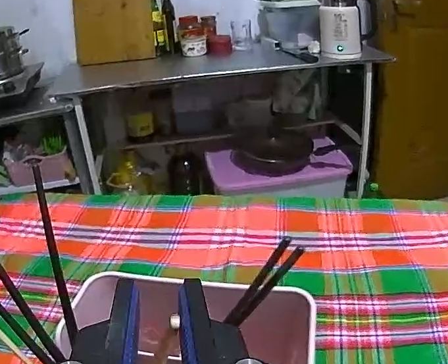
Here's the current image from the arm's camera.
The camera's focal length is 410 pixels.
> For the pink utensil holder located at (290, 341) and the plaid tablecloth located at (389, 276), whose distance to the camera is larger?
the plaid tablecloth
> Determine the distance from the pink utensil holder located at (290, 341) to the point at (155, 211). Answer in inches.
15.2 inches
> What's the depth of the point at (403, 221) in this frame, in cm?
53.4 centimeters
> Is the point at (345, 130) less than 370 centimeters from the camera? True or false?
true
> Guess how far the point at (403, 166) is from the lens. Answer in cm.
166.1 centimeters
